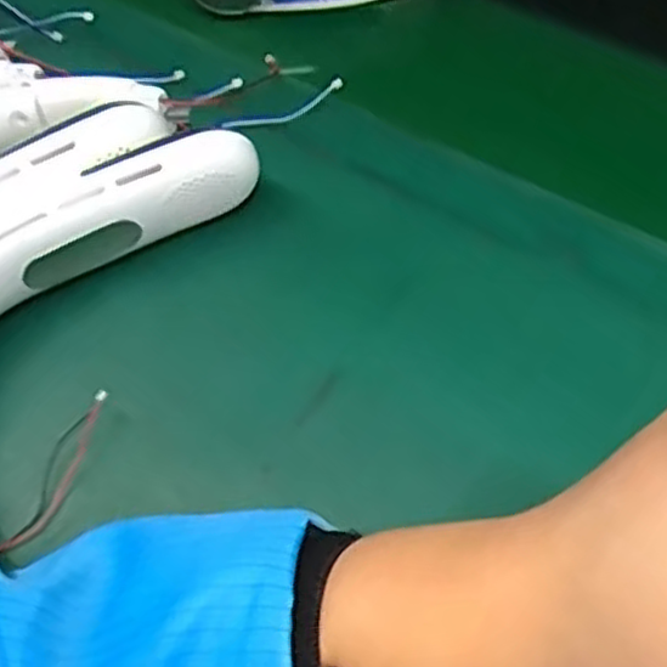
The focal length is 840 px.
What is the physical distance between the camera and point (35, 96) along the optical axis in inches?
18.16

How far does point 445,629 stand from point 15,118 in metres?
0.373

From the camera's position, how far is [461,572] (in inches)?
8.09

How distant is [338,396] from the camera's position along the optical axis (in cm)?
39.2

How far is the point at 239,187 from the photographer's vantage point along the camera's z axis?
43.7 cm

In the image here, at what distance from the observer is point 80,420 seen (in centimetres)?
38.7

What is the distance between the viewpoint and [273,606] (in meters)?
0.219

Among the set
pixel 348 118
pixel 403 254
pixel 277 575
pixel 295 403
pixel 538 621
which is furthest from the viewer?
pixel 348 118

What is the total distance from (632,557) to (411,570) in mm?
63

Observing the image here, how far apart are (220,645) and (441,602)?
60 millimetres

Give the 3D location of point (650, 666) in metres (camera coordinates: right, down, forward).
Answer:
(0.063, 0.066, 0.162)

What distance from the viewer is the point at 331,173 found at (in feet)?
1.488

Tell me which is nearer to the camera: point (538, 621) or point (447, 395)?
point (538, 621)

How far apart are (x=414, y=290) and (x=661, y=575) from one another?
266 millimetres

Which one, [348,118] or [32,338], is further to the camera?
[348,118]

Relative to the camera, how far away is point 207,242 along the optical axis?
43.8cm

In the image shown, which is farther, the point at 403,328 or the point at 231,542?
the point at 403,328

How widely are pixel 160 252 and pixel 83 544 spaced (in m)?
0.200

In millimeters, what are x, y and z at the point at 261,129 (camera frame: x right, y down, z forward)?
(-40, -114, 471)

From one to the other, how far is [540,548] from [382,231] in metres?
0.265

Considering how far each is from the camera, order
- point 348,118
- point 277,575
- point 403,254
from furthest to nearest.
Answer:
point 348,118, point 403,254, point 277,575

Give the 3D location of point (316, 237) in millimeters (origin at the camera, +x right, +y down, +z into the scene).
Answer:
(-8, -50, 432)

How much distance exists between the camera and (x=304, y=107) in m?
0.484
